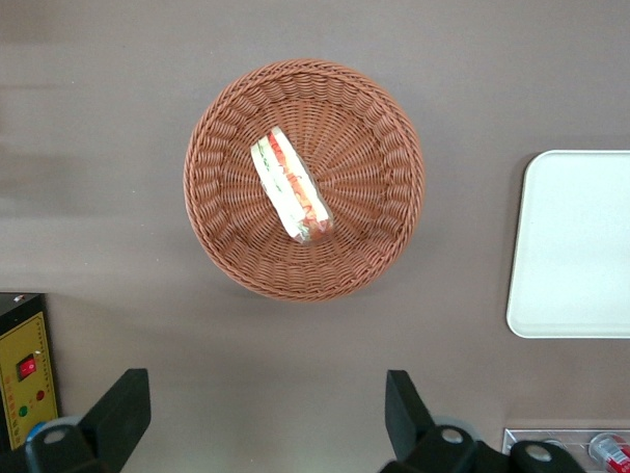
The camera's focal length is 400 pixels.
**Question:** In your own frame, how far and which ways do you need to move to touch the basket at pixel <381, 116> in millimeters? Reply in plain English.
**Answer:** Getting the fingertips onto the basket at pixel <381, 116> requires moving 111 mm to the right, 152 mm up and 348 mm forward.

